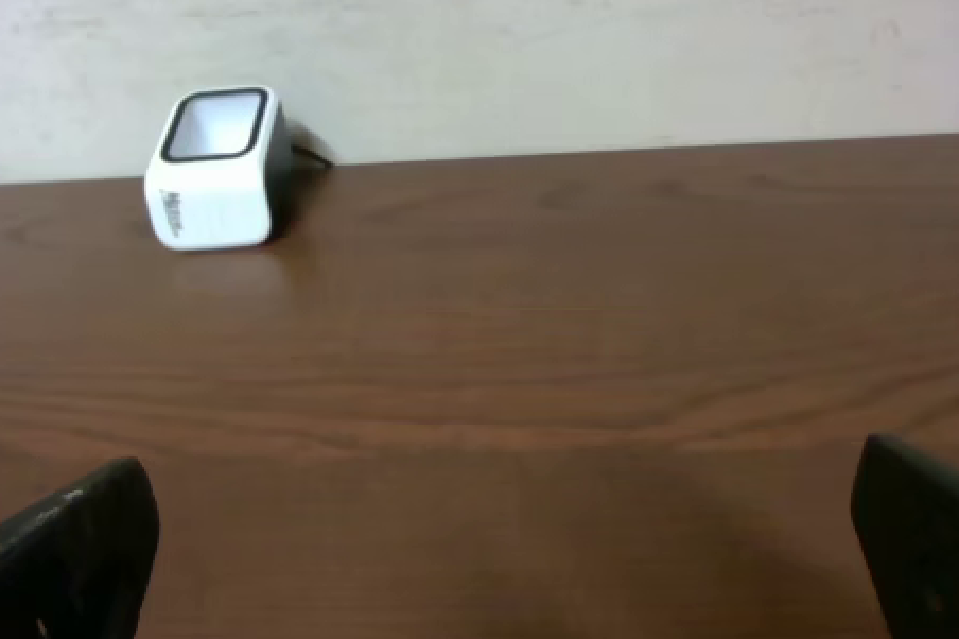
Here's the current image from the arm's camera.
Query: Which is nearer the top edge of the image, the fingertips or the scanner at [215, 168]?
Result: the scanner at [215, 168]
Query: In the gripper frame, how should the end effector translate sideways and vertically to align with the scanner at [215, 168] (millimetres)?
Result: 193 millimetres left; 70 millimetres down
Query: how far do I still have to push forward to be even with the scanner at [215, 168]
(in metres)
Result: ~0.390 metres
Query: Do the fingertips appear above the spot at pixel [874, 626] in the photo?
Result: yes
